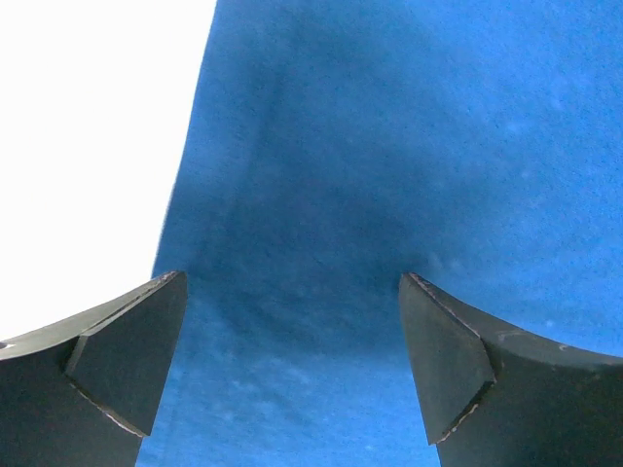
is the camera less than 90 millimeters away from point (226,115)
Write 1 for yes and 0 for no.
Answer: 0
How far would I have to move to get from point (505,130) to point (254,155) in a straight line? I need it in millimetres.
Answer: 82 millimeters.
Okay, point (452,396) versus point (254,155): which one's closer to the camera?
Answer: Point (452,396).
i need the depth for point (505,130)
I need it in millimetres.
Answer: 121 millimeters.
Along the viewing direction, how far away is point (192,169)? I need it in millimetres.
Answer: 137 millimeters.
